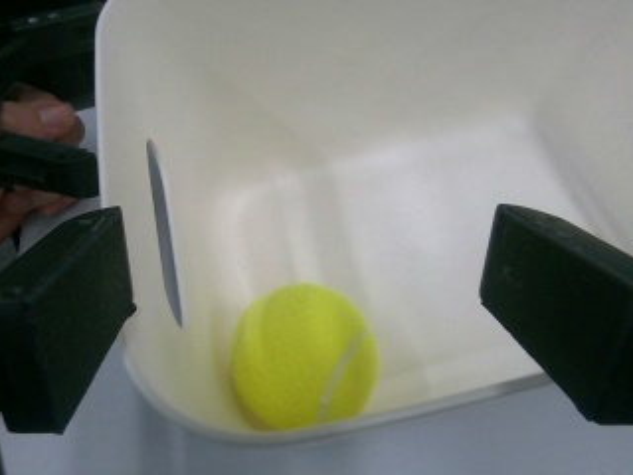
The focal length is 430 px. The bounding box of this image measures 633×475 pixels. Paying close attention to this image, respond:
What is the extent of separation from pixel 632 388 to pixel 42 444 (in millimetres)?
255

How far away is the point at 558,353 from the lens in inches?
3.39

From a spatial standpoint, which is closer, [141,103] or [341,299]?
[141,103]

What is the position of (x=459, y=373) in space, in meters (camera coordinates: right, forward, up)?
(0.074, 0.231, -0.071)

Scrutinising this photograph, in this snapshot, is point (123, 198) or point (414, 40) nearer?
point (123, 198)

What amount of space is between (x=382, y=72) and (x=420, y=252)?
0.107 metres

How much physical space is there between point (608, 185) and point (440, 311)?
12.6cm

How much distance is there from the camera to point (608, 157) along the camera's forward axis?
266mm

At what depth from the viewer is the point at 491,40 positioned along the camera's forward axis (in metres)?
0.252

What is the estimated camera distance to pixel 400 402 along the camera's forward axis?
22.3cm

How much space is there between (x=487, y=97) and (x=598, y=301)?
0.243 metres

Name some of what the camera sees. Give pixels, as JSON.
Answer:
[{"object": "ball", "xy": [305, 357]}]

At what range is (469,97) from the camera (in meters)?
0.284

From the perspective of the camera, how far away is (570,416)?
0.727 feet

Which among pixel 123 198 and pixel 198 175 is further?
pixel 198 175

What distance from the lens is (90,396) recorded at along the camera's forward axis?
225mm

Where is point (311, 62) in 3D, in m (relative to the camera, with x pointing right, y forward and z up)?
(-0.003, 0.229, 0.093)

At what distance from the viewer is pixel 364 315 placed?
24.7 centimetres
